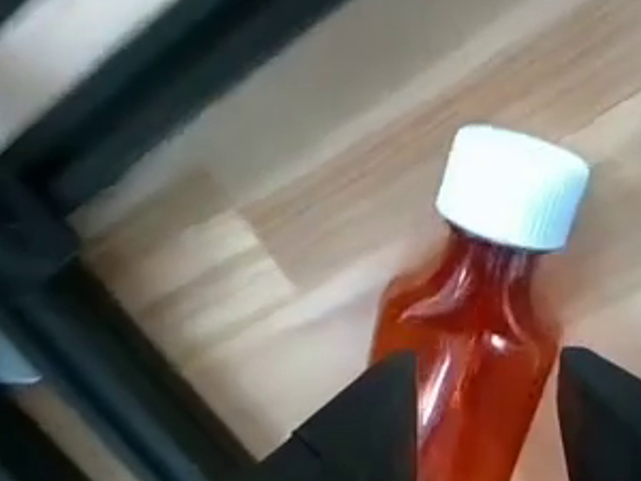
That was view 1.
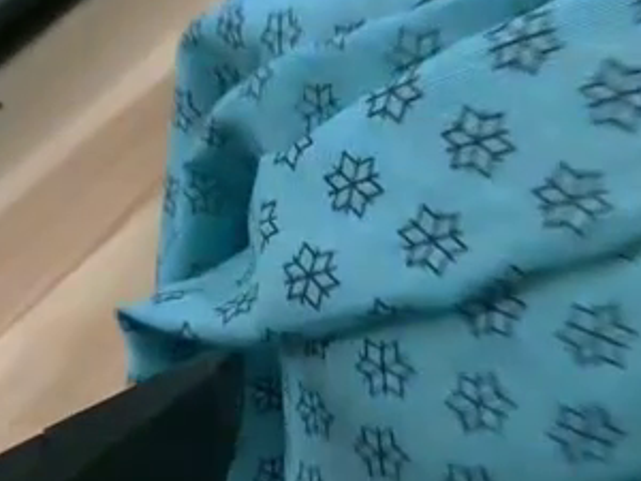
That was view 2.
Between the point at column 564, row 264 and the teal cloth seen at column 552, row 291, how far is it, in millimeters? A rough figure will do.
4 mm
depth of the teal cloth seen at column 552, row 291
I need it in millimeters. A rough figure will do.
91 mm
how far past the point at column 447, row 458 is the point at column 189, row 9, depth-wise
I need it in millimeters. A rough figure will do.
97 mm
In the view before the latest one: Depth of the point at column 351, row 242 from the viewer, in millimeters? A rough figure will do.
183 mm
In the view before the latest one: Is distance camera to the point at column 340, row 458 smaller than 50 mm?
no
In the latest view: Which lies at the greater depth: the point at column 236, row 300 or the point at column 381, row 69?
the point at column 236, row 300
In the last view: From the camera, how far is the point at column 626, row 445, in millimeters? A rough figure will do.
88 mm
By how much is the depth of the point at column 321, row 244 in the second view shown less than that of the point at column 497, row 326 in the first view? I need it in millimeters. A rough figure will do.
40 mm
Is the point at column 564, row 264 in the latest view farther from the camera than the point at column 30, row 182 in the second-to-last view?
no
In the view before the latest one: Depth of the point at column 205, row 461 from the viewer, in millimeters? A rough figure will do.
201 mm
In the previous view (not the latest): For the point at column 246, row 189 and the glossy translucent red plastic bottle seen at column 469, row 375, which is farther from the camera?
the point at column 246, row 189
